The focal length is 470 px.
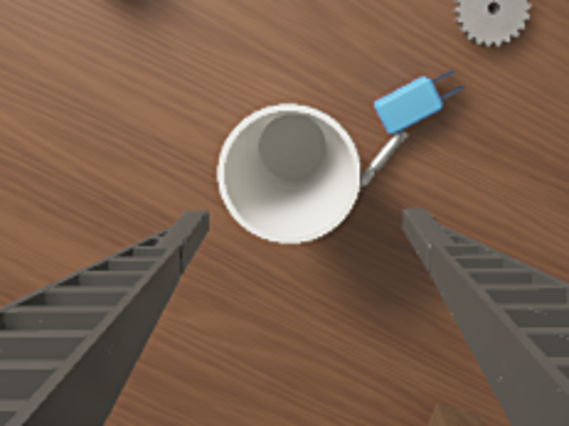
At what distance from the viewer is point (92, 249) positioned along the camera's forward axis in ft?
1.182

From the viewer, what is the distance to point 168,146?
332 mm

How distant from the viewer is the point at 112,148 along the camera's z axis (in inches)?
13.17

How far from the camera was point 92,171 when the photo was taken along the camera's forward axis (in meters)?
0.340

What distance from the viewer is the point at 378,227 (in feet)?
1.133

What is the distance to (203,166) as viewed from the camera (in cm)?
33.6

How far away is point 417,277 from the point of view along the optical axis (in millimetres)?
357

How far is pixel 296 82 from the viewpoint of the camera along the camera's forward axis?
31.3cm

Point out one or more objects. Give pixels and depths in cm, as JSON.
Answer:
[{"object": "cup", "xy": [289, 173], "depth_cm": 33.1}, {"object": "plug", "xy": [412, 104], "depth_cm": 30.0}]
